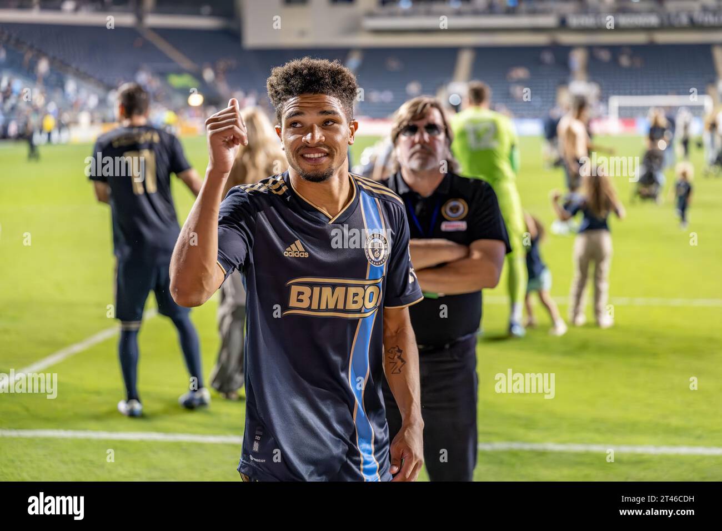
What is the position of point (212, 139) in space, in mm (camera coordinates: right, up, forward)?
(-379, 322, 2180)

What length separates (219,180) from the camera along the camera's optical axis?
218 cm

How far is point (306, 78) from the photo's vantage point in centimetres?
248

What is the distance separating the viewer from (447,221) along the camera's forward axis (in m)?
3.68

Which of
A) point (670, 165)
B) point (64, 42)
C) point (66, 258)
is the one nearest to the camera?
point (66, 258)

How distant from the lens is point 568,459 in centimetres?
505

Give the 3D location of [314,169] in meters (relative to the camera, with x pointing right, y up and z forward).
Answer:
(-0.13, 0.28, 2.43)

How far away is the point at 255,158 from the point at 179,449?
203 centimetres

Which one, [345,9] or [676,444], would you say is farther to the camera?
[345,9]

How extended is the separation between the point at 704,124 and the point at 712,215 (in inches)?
232

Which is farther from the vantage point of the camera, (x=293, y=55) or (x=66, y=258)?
(x=293, y=55)

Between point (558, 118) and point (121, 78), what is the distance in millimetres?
29116

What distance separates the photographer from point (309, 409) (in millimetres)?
2467

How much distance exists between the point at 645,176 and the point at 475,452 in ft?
48.8

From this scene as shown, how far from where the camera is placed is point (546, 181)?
2102 centimetres

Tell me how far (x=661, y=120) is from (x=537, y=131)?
81.6 feet

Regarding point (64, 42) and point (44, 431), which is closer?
point (44, 431)

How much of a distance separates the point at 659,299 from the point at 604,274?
1.81 metres

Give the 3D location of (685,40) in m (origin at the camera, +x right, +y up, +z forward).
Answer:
(19.91, 13.80, 52.25)

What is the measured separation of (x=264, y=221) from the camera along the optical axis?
2.44 m

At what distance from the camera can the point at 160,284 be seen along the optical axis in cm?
578

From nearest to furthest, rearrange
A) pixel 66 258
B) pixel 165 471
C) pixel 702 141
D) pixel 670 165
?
pixel 165 471, pixel 66 258, pixel 670 165, pixel 702 141

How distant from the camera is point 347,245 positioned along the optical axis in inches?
98.6
